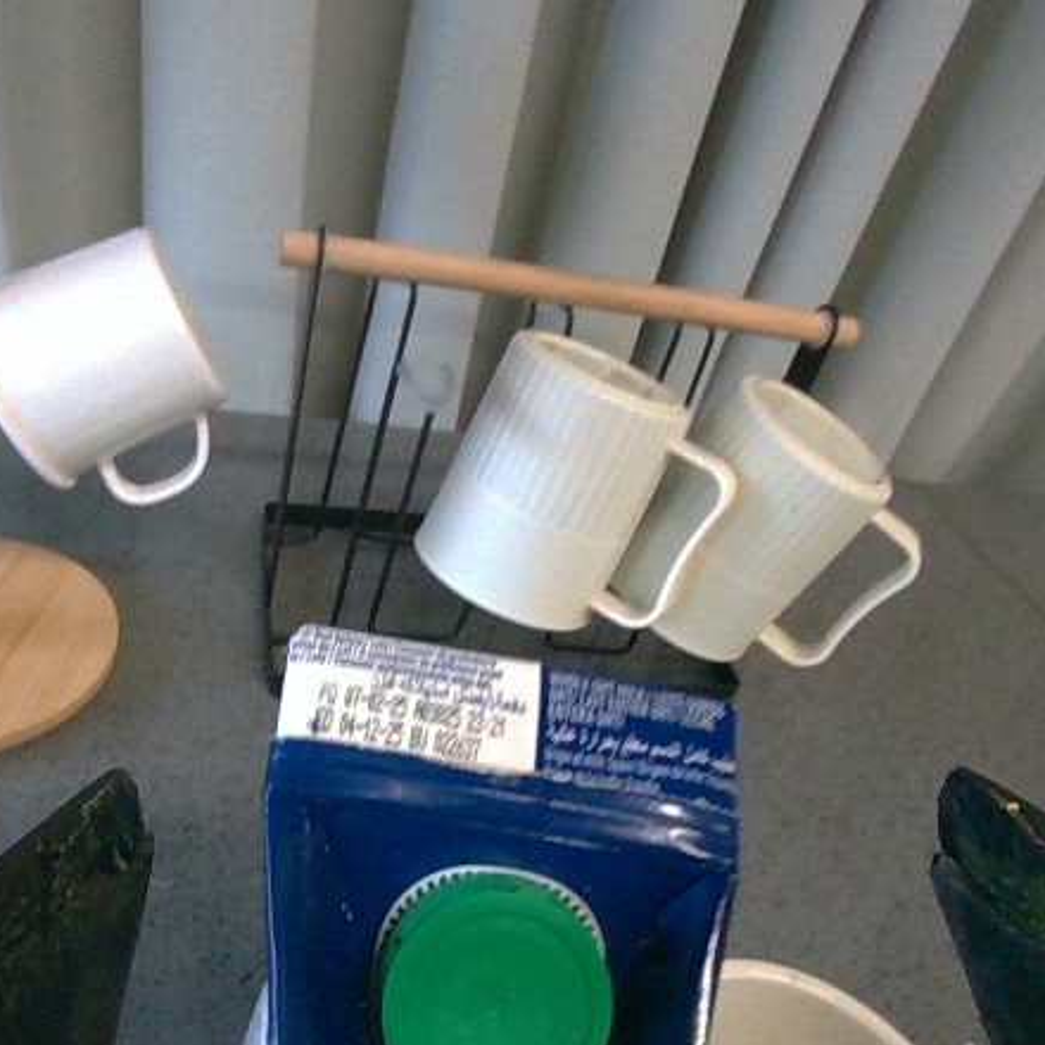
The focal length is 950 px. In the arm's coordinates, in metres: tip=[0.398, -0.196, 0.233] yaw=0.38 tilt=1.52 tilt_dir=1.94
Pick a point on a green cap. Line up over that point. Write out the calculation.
Green cap: pixel (492, 1001)
Where the gripper would land: (457, 944)
Error right in the picture ~ 0.005 m
Error up in the picture ~ -0.003 m
Picture right, in the arm's axes = (cos(yaw), sin(yaw)) = (cos(0.38), sin(0.38)) = (0.929, 0.371)
Picture up, in the arm's axes = (-sin(yaw), cos(yaw)) = (-0.371, 0.929)
Move = error right * picture right + error up * picture up = 0.005 * (0.929, 0.371) + (-0.003) * (-0.371, 0.929) = (0.006, -0.001) m
New position = tip + move = (0.398, -0.196) + (0.006, -0.001) = (0.404, -0.197) m
Length of the move = sqrt(0.006**2 + (-0.001)**2) = 0.006 m
Already lined up (within 0.02 m)? 0.006 < 0.02, so yes
